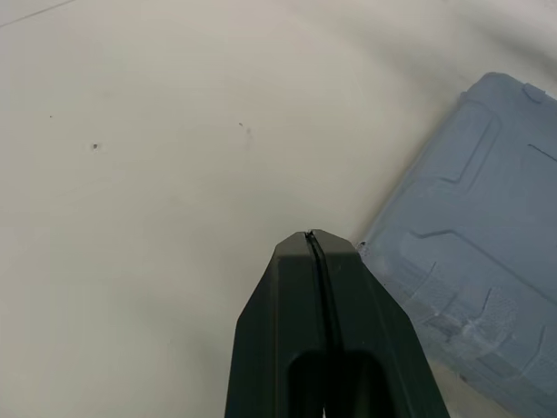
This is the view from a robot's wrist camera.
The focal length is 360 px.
Query: Range to point (303, 303)?
Result: About 63 mm
Query: How much distance separates the camera from point (403, 347)?
Result: About 59 mm
Query: I need to know: is the case near (486, 259) nearer the camera than point (93, 150) is? (Y/N)
Result: Y
Query: How far back from point (476, 320) is point (11, 20) along the optical axis?
Result: About 120 mm
